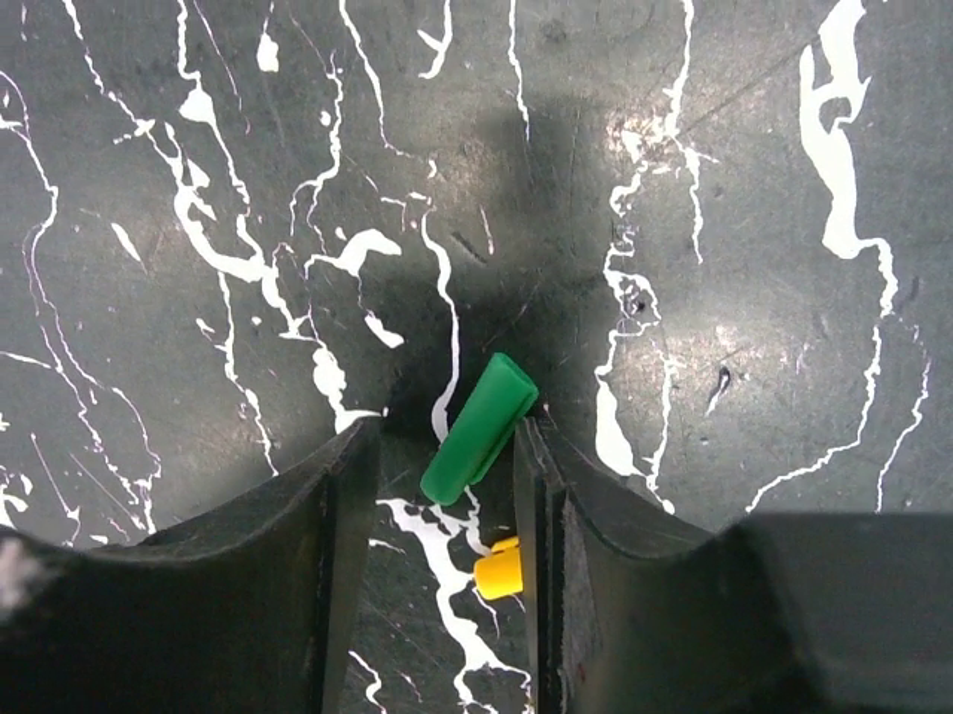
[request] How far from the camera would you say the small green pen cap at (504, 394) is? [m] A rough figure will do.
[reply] 0.14 meters or so.
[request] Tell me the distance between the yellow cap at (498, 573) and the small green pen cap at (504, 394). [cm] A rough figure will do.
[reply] Roughly 5 centimeters in a straight line.
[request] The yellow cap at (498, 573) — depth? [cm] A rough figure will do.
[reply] Roughly 16 centimeters from the viewpoint.
